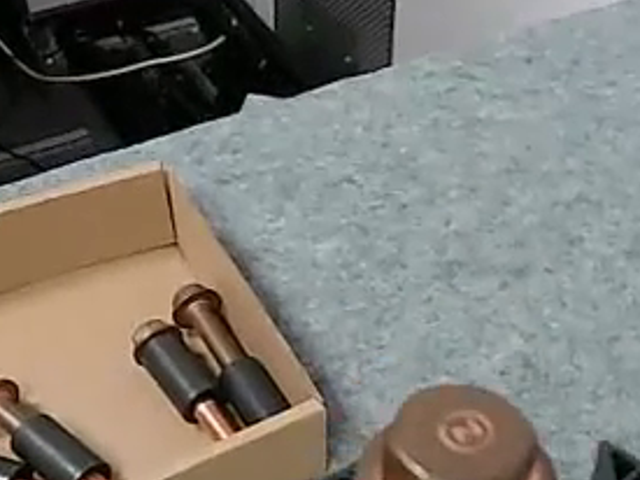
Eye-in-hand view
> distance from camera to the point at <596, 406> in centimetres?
41.3 centimeters
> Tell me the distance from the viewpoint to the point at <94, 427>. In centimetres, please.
42.8 centimeters
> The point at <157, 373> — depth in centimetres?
43.0 centimeters
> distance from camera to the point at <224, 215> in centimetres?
52.9 centimeters
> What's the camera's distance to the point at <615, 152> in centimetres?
53.7 centimeters
